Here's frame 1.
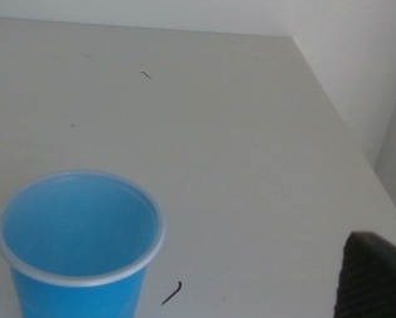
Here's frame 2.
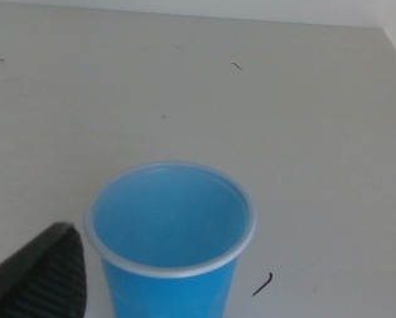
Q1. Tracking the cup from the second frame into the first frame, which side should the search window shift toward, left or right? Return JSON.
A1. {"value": "left"}

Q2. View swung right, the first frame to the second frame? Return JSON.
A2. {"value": "no"}

